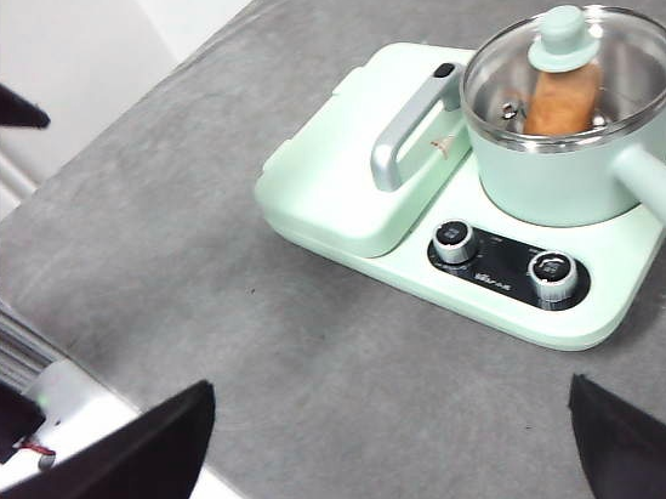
How far is the steamer seen at (562,176) laterally from where the fingertips are?
Answer:
Close to 12 cm right.
How far is the orange-brown potato seen at (561,102) laterally from where the fingertips are?
Answer:
Close to 12 cm right.
How far is the lid seen at (624,61) laterally from where the fingertips are?
Answer:
Close to 18 cm right.
How much up or down, in tool terms, separates the jaws' aim from the orange-brown potato seen at (561,102)?
Answer:
Moving 4 cm up aligns it.
How far forward along the gripper's axis does the lid seen at (624,61) sit relative to the gripper's fingertips?
Answer:
34 cm ahead.
